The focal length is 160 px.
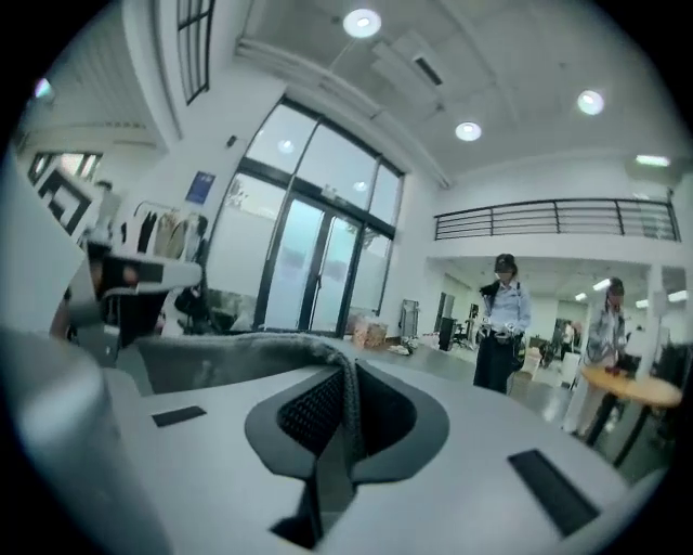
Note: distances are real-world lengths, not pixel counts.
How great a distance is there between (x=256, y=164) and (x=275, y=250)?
58.56 inches

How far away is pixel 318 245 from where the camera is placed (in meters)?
2.911

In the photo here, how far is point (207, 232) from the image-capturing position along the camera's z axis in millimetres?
1850

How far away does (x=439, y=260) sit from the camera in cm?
456.3

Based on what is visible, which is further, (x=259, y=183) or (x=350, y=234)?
(x=350, y=234)

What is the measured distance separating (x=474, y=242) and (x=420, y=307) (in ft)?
7.112

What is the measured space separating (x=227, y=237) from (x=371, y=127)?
373.9 centimetres

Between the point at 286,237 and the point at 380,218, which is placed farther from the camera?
the point at 380,218

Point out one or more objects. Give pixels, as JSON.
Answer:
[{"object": "railed gallery", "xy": [553, 216]}]

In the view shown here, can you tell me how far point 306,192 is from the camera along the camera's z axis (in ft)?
8.609

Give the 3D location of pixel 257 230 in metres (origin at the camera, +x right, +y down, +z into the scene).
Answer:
(-1.470, -0.774, 2.328)

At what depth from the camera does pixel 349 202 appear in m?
3.076

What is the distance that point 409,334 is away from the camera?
3.843 metres

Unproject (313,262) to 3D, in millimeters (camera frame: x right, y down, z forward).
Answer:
(-664, -297, 2893)

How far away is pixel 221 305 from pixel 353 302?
2424mm

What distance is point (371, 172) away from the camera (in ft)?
11.349

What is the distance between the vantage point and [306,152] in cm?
259.3

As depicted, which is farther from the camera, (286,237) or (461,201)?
(461,201)
